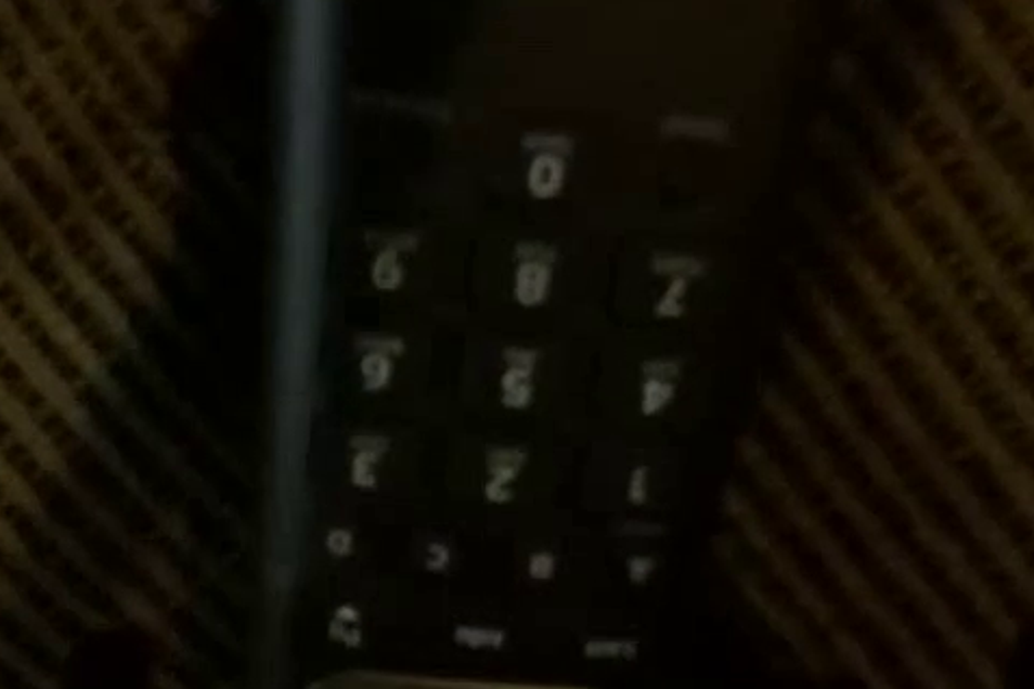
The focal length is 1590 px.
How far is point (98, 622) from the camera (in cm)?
18.3
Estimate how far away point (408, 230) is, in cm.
14.9
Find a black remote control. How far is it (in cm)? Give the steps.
Location: (540, 35)
Opposite edges: (269, 389), (731, 430)
Apparent span = √((731 − 269)² + (430 − 389)²) = 464 px
Actual span ≈ 4.5 cm
Depth = focal length × actual span / apparent span = 1590 × 4.5 / 464 = 15.4 cm
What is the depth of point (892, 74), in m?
0.166
